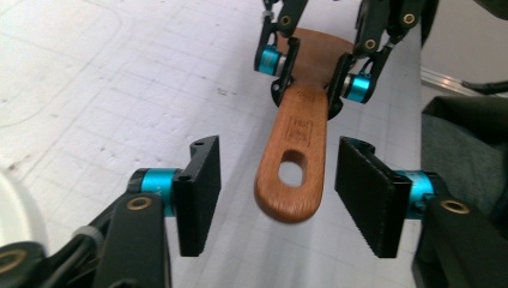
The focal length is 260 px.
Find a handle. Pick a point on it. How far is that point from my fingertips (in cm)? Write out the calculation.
Where the fingertips would meet: pixel (276, 160), depth ≈ 11.4 cm
Handle: pixel (288, 203), depth ≈ 9.5 cm
Forward = object depth - fingertip depth = 9.5 - 11.4 = -1.9 cm
Right of the fingertips ≈ 0.3 cm
Down from the fingertips ≈ 1.4 cm
Straight-line distance = √(forward² + right² + down²) = √((-1.9)² + 0.3² + 1.4²) = 2.4 cm
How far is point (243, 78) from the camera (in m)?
0.220
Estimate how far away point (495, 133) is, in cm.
31.0
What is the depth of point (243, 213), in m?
0.164
